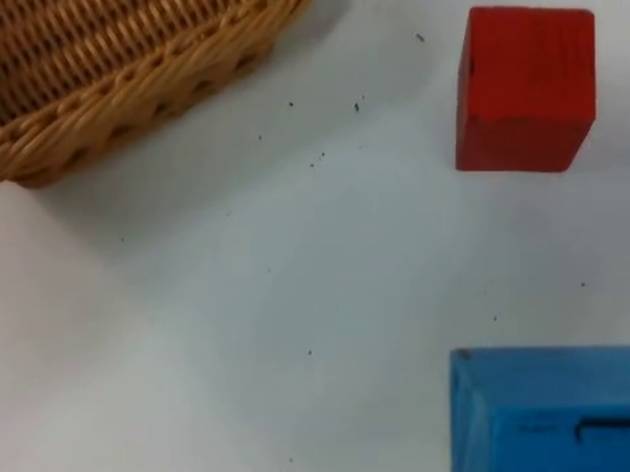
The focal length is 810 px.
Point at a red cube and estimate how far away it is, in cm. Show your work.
Pixel: (525, 112)
Endpoints: (460, 88), (595, 90)
Apparent size = sqrt((595 - 460)**2 + (90 - 88)**2) = 135 px
Real size ~ 5.2 cm
Depth = focal length * real size / apparent size = 810 * 5.2 / 135 = 31.2 cm
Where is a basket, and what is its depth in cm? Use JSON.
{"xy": [31, 86], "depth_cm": 36.8}
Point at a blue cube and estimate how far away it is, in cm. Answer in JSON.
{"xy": [608, 460], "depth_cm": 9.6}
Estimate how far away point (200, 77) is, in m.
0.344
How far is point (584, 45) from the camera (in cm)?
31.6
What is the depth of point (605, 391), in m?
0.104
